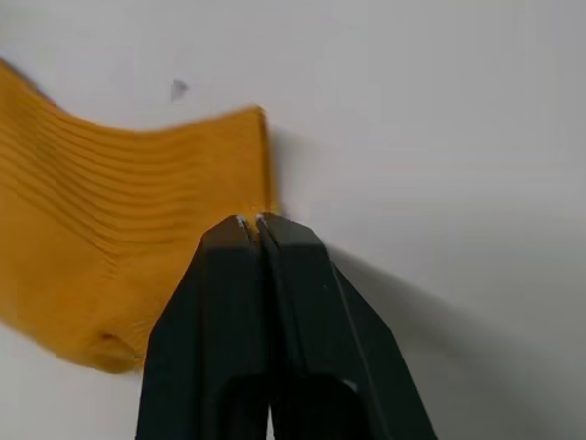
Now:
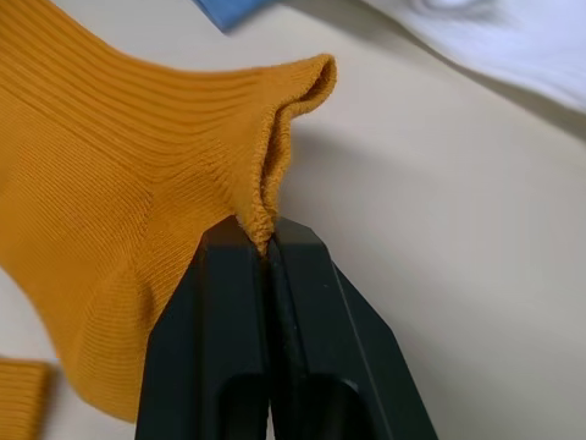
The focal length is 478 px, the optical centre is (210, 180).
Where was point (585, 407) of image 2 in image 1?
out of view
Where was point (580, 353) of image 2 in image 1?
out of view
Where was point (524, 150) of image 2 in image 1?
out of view
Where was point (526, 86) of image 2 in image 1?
out of view
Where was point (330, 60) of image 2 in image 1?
moved
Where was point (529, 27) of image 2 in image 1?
out of view
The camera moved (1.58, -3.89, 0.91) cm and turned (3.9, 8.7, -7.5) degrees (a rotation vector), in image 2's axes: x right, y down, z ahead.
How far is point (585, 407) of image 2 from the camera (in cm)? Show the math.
Same point in image 1: out of view, so can't triangulate
Estimated depth ~ 11.5 cm
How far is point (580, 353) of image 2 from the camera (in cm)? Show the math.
Same point in image 1: out of view, so can't triangulate
Estimated depth ~ 12.0 cm
